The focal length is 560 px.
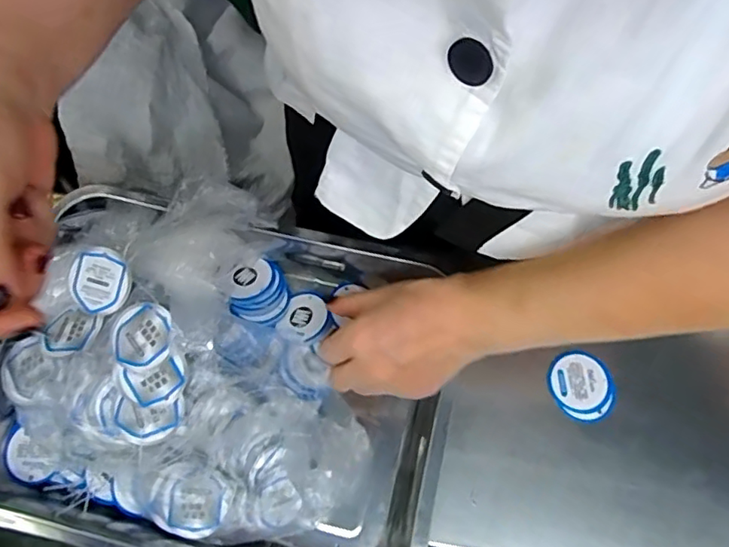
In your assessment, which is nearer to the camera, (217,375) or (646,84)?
(646,84)

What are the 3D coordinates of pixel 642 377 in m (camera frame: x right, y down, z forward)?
(0.226, 0.085, 0.460)

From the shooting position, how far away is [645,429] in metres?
0.45

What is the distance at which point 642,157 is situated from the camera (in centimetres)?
19.7

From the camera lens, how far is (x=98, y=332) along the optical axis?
0.41m

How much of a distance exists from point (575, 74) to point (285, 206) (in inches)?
28.42

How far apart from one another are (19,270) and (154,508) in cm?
24.2

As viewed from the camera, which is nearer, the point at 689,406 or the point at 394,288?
the point at 394,288

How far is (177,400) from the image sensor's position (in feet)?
1.31

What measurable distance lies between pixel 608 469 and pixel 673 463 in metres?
0.05

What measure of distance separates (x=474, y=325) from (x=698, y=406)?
23.7 cm

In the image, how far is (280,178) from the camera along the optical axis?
0.89 meters

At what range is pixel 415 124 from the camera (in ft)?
0.72

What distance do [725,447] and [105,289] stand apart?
0.49 metres

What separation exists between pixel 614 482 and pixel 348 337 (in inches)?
9.72

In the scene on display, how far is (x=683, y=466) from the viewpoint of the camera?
44.0cm

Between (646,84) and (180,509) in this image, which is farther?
(180,509)

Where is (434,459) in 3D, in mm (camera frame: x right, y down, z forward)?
(49, 131, 396)

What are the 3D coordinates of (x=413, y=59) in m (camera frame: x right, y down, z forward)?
(0.018, -0.078, 0.206)

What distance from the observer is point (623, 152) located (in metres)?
0.20

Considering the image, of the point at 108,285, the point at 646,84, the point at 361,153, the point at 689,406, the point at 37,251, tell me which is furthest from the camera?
the point at 689,406

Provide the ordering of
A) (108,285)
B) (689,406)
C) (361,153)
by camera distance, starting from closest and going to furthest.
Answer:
(361,153) < (108,285) < (689,406)

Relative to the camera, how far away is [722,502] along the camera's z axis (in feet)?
1.40
